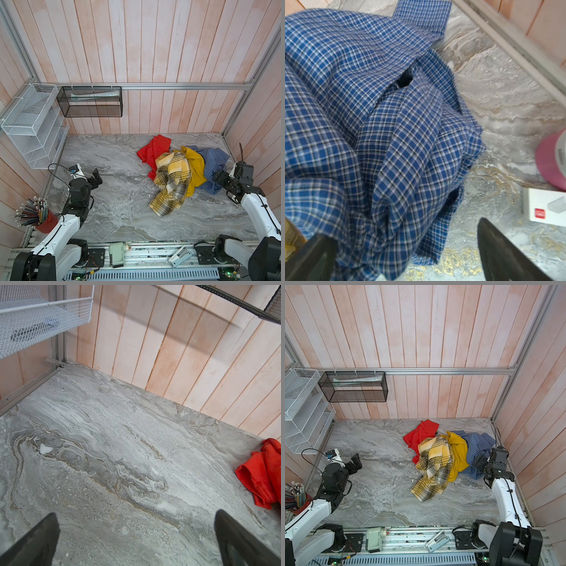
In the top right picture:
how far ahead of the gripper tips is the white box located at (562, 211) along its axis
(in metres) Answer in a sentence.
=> Projected onto the approach axis, the distance from the fingertips to the white box located at (562, 211) comes to 0.043 m.
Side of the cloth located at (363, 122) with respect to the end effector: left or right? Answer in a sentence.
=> For alignment with the cloth located at (363, 122), the direction of travel is left.
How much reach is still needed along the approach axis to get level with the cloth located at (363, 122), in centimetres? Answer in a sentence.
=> Projected onto the approach axis, the distance from the fingertips to the cloth located at (363, 122) comes to 6.2 cm.
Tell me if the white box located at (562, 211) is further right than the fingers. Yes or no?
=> Yes
